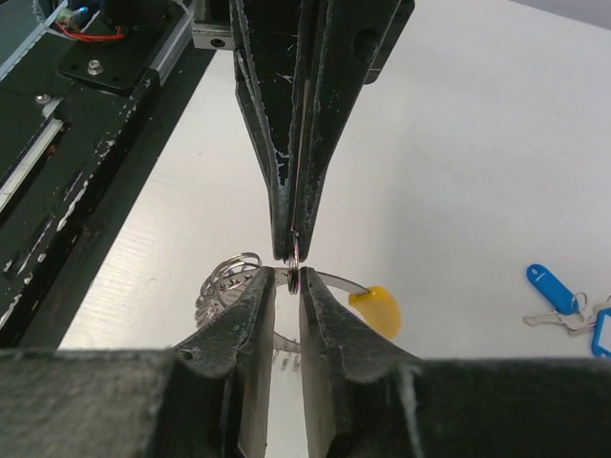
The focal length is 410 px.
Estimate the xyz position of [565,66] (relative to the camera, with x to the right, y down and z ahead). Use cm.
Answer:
(30.9, -19.4, 49.6)

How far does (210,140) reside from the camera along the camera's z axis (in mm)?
366

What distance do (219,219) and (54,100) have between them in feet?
0.610

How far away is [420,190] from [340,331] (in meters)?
0.309

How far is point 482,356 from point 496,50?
14.39 inches

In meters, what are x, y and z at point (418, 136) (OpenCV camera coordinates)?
(0.110, -0.090, 0.405)

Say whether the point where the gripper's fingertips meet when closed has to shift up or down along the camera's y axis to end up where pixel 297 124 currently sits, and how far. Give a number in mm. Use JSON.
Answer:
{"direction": "up", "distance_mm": 50}

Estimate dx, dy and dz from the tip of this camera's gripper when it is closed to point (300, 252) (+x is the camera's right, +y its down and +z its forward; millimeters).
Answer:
(5, -9, 1)

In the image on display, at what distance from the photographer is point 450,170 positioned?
39.3cm

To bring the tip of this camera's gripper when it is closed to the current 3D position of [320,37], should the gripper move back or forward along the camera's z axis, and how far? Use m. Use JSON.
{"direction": "back", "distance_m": 0.032}

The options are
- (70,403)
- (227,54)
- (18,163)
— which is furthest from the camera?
(227,54)

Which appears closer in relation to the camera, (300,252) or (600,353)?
(300,252)

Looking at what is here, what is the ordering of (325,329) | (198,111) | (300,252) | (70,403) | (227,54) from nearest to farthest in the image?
1. (70,403)
2. (325,329)
3. (300,252)
4. (198,111)
5. (227,54)

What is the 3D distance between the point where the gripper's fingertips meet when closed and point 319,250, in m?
0.184

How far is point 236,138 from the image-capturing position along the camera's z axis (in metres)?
0.371

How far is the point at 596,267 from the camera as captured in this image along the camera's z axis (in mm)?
368

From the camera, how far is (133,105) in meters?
0.367

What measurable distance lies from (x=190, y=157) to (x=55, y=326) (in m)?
0.168

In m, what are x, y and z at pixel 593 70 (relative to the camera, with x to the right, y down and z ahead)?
(0.345, -0.191, 0.500)

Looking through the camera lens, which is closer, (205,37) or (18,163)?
(205,37)

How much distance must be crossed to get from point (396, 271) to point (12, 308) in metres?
0.282

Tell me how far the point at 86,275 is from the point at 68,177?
0.083 metres

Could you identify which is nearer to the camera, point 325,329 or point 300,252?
point 325,329

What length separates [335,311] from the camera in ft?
0.333

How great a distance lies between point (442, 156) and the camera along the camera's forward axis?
0.399 metres

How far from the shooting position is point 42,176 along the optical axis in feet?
1.049

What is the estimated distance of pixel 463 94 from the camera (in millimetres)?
444
